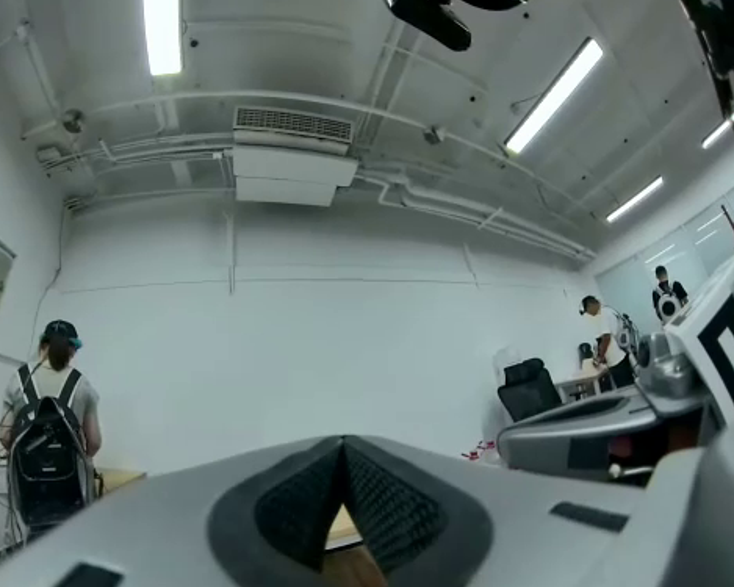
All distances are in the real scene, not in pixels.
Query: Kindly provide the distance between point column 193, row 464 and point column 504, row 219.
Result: 3.43 meters
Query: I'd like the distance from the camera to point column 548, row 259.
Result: 3.57 meters
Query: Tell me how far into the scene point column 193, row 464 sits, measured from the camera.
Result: 0.94 meters
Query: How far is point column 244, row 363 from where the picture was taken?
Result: 1.32 meters
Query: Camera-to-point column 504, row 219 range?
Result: 2.43 meters
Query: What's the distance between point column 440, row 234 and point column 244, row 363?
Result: 2.29 meters
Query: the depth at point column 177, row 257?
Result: 1.42 meters
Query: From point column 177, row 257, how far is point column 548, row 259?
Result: 4.94 meters
